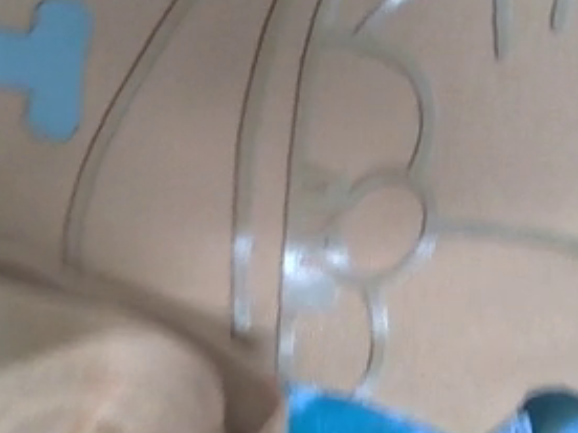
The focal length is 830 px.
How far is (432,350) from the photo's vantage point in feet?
0.425

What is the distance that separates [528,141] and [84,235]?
2.54 inches

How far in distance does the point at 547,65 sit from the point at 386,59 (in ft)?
0.076

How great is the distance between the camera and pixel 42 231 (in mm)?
113

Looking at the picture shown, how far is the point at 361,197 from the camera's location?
11.8 cm

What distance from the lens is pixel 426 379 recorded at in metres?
0.132

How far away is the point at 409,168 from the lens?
11.8cm

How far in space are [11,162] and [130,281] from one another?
0.024 meters

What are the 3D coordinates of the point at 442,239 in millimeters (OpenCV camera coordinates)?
(23, 3, 123)

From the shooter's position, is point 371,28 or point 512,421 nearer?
point 371,28

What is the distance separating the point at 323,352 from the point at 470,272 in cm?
2.5

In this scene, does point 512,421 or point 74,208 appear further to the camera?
point 512,421

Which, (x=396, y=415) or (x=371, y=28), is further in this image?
(x=396, y=415)

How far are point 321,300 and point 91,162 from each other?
39mm

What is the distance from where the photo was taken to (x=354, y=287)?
0.124m

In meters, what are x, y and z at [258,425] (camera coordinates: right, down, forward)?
(-0.005, 0.033, 0.129)

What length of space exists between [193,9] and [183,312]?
1.72 inches

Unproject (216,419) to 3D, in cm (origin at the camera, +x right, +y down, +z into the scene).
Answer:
(-1.1, 3.1, 12.7)

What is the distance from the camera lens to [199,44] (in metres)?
0.107

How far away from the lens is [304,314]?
124 millimetres

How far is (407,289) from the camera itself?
0.410 feet
